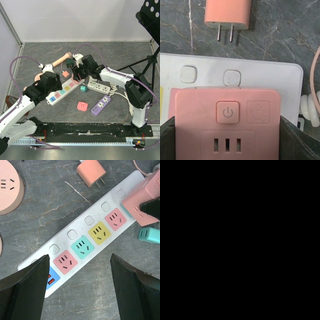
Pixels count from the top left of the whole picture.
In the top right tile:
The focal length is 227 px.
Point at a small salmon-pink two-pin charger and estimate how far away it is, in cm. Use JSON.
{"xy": [228, 4], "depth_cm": 20.7}
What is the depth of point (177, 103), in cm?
12.4
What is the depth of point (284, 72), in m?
0.20
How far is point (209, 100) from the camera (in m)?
0.12
